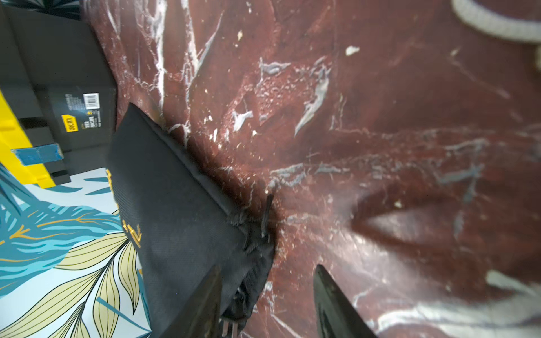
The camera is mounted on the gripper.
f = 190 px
Q1. Please estimate how far the black drawstring bag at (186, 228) lies ahead of the gripper tips along its pointing axis. Measure in centimeters. Format: JSON
A1. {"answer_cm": 5.3}

Q2. I need to center on the black drawstring bag. Shift left or right? Format: JSON
A2. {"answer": "left"}

